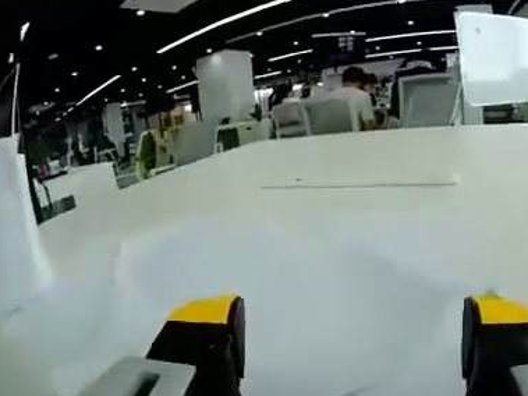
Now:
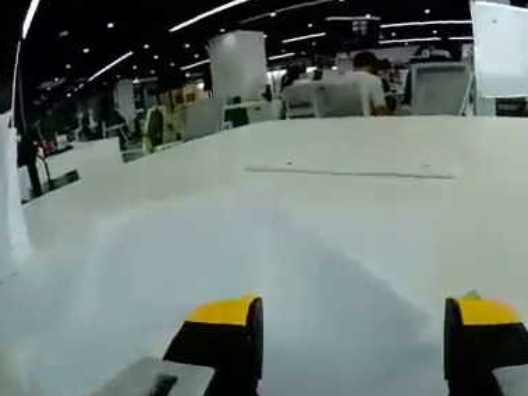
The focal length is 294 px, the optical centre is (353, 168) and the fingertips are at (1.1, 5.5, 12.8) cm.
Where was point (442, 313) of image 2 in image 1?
[460, 311]
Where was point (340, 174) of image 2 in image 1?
[342, 188]
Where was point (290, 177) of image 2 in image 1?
[294, 194]
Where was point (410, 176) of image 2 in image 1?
[410, 186]
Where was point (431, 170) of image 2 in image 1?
[430, 179]
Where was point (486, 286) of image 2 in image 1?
[501, 286]
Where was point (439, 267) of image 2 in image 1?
[446, 267]
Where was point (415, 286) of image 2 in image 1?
[427, 288]
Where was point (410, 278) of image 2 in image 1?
[420, 280]
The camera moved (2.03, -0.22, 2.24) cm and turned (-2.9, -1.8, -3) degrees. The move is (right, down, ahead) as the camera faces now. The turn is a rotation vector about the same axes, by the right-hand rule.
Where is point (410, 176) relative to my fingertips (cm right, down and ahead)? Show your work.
In image 1: (410, 186)
Lens distortion: small
Without the rotation = (410, 186) rotated by (2.9, 1.8, 3) degrees = (419, 174)
Shift in x = 419 - 410 = 9 px, too small to triangulate
Estimated depth: about 34.5 cm
Right of the camera = (x - centre x) * depth / focal length = (410 - 353) * 34.5 / 294 = 6.7 cm
Down from the camera = (y - centre y) * depth / focal length = (176 - 168) * 34.5 / 294 = 0.9 cm
Offset = (right, down, depth) - fingertips = (6.7, 0.9, 34.5) - (1.1, 5.5, 12.8) = (5.6, -4.6, 21.7) cm
Is that point where the fingertips would close? no
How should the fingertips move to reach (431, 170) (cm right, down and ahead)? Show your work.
In image 1: (430, 179)
Lens distortion: small
Without the rotation = (430, 179) rotated by (2.9, 1.8, 3) degrees = (440, 168)
Shift in x = 440 - 431 = 9 px, too small to triangulate
Estimated depth: about 36.0 cm
Right of the camera: about 9.8 cm
Down from the camera: about 0.3 cm
Offset = (right, down, depth) - fingertips = (9.8, 0.3, 36.0) - (1.1, 5.5, 12.8) = (8.7, -5.2, 23.2) cm
Is that point where the fingertips would close? no
